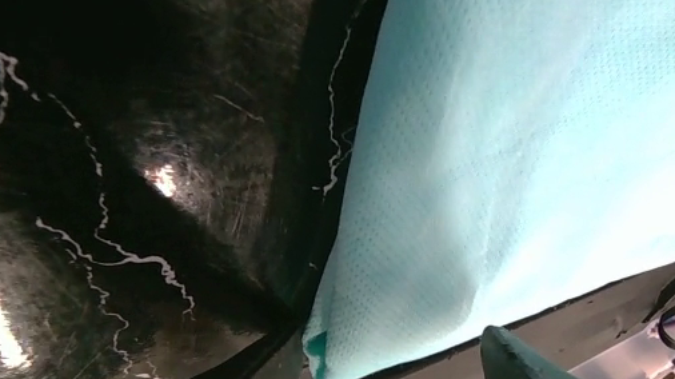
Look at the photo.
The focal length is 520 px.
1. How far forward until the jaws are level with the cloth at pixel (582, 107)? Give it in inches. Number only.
0.9
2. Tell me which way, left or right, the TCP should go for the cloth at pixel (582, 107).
right
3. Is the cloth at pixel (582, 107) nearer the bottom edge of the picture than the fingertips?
no
